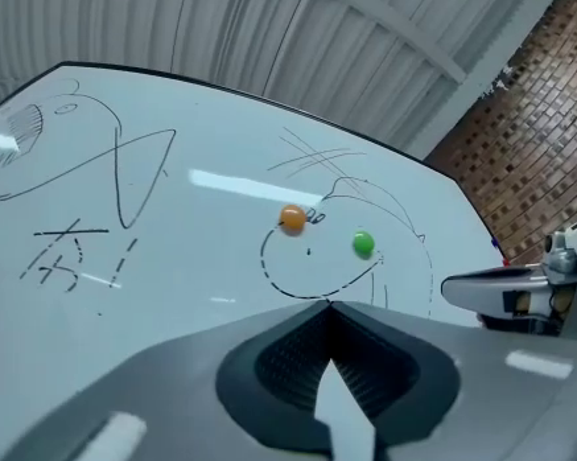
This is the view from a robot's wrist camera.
1. Find the real distance, not the image one, between the point at [308, 156] and the point at [143, 255].
around 25.5 centimeters
2. From where this photo was taken, how far away is the point at [387, 202]?
around 31.0 centimeters
3. does the camera sit more than 98 centimeters from the point at [318, 89]
Write 1 for yes and 0 for no.
1
4. How much distance separates the camera from the point at [308, 156]?
around 30.4 centimeters
5. What's the z-distance of the point at [267, 61] from the camera?
around 114.2 centimeters
6. The point at [226, 89] and the point at [387, 202]: distance?
around 38.6 centimeters
7. I'm checking: the point at [226, 89] further than 20 centimeters from the camera? Write 1 for yes and 0 for no.
1
8. In terms of distance to the camera, which is greater: the point at [143, 255] or the point at [258, 81]?
the point at [258, 81]
